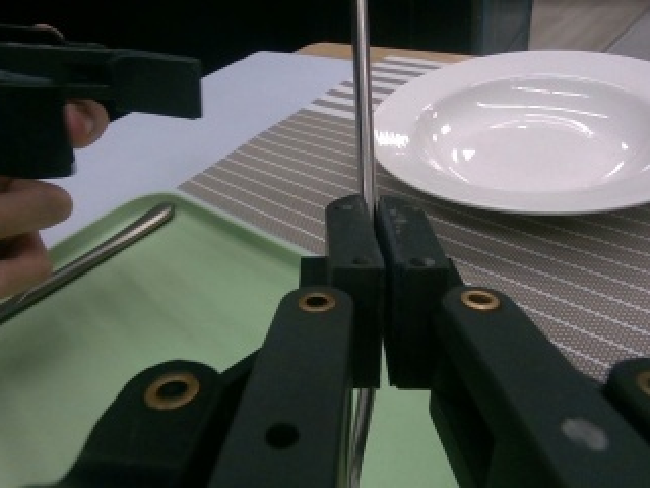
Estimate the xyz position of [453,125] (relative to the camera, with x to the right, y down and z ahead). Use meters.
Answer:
(0.098, -0.090, 0.332)

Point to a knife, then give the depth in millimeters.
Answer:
(82, 267), 290 millimeters

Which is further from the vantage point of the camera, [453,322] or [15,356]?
[15,356]

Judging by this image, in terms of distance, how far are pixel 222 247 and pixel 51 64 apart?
138 millimetres

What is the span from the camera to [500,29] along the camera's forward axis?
166.7 centimetres

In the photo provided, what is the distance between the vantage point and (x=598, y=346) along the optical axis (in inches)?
7.36

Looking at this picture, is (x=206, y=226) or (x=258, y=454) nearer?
(x=258, y=454)

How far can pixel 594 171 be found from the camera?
266 millimetres

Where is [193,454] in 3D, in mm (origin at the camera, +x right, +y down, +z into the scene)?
(-14, 23, 49)

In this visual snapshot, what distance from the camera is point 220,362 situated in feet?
0.706

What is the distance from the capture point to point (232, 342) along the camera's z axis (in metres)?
0.224

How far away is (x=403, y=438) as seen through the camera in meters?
0.171

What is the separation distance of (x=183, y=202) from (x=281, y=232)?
3.22 inches

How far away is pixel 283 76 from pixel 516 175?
332mm

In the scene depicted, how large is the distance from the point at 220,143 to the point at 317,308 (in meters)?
0.367

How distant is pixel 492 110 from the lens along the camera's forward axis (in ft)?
1.112

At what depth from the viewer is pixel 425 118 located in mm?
325

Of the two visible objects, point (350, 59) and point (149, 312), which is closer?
point (149, 312)
